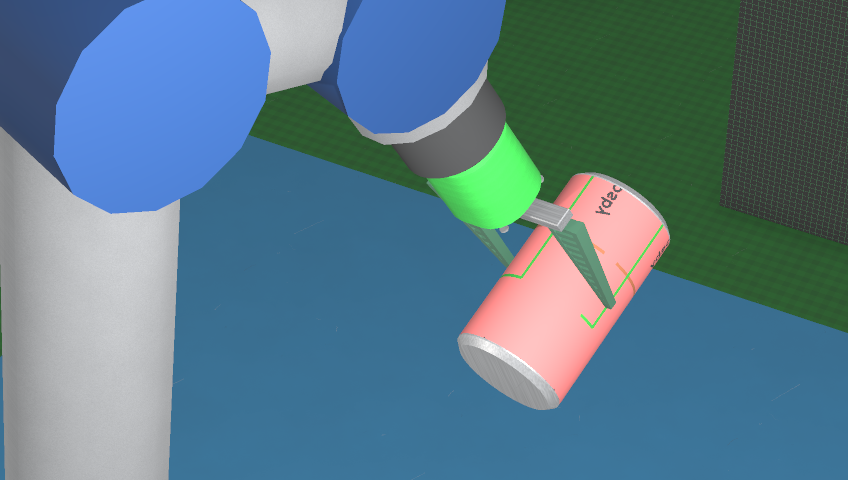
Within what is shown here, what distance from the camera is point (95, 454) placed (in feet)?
2.789

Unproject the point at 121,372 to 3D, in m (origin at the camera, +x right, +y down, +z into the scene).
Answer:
(-0.128, 0.056, 0.828)

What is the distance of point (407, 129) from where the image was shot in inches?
35.70

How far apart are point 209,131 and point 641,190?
7.273ft

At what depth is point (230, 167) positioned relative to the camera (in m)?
1.754

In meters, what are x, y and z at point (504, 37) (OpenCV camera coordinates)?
(0.134, -0.336, 3.248)

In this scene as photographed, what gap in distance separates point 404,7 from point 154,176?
0.162m

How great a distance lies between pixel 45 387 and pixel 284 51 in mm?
175

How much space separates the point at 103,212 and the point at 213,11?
99 mm

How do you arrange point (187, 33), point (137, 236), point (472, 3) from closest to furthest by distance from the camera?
point (187, 33) → point (137, 236) → point (472, 3)

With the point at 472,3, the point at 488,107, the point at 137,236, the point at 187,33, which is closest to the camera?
the point at 187,33

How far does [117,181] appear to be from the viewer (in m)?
0.747

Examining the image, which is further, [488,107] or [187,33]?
[488,107]

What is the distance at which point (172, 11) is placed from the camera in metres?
0.720

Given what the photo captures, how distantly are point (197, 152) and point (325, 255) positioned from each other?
0.897 m

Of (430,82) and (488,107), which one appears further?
(488,107)

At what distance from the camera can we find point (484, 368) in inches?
42.24

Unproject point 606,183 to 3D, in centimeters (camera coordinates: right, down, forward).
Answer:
(10.0, -3.1, 107.2)

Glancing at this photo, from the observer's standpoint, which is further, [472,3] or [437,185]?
[437,185]

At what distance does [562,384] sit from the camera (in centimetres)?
104.9

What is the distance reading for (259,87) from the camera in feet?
2.526

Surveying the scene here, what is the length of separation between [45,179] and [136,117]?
5.7 centimetres

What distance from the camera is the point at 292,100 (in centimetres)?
312.9
